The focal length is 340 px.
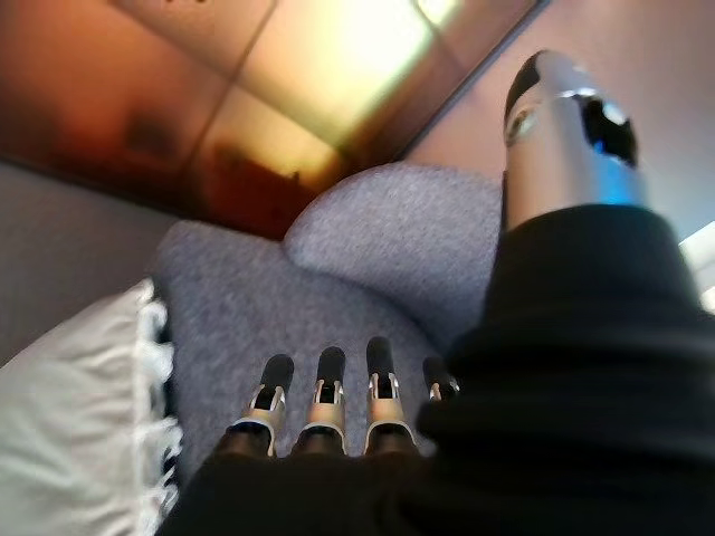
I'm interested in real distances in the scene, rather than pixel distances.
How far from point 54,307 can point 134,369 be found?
0.509 metres

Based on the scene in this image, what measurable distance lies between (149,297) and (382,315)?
442 millimetres

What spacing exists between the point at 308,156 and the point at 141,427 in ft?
3.209

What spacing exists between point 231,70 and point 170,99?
0.176 meters

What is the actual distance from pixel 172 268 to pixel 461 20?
105.7 cm

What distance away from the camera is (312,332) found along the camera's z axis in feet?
1.750

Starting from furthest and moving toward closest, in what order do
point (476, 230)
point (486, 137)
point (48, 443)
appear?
point (486, 137) → point (476, 230) → point (48, 443)

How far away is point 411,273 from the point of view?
2.502ft

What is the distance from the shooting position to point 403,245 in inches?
28.00

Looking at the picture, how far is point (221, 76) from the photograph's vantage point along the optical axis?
89.2cm

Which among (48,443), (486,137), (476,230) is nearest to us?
(48,443)

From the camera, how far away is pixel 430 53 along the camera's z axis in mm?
1038

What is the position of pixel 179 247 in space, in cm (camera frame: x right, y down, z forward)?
(-25.2, -3.5, 49.5)

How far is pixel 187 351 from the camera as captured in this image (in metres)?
0.415

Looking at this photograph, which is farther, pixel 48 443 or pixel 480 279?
pixel 480 279

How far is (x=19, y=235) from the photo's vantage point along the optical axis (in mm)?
757

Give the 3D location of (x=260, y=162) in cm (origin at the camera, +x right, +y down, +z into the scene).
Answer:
(-30.1, -35.4, 111.0)

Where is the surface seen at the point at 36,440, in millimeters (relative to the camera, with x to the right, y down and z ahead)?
(-289, 155, 308)

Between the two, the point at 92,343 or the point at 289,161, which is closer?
the point at 92,343

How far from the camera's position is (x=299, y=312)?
54.7 centimetres

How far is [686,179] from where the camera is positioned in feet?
2.394

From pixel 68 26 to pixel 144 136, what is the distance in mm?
269

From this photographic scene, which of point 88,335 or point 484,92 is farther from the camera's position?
point 484,92
